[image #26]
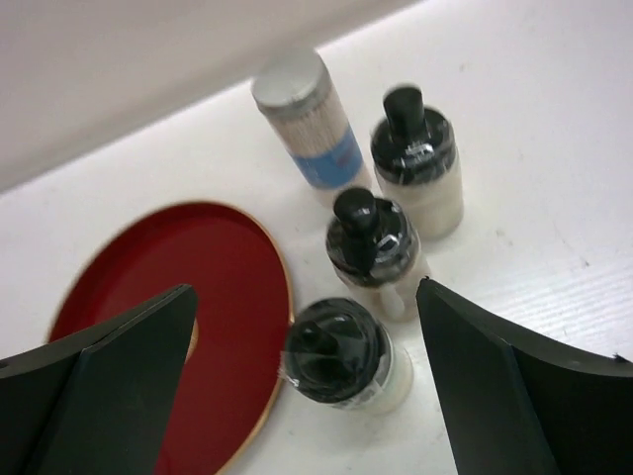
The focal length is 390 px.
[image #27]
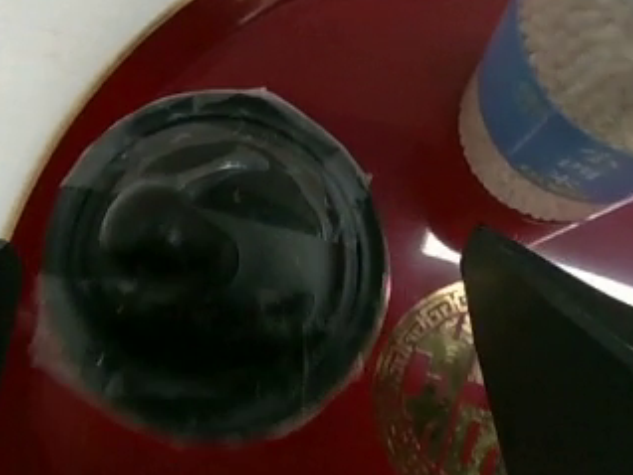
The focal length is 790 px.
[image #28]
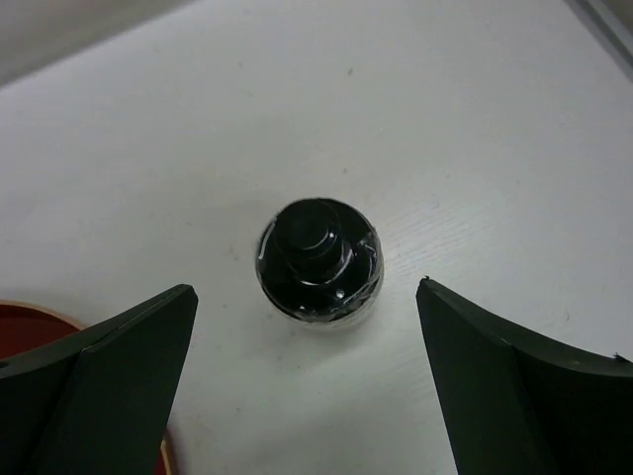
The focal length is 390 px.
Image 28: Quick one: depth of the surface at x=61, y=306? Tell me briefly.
Roughly 30.0 cm.

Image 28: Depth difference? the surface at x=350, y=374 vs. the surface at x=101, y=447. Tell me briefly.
Close to 17.9 cm.

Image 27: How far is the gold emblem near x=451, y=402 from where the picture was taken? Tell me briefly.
It's 24.2 cm away.

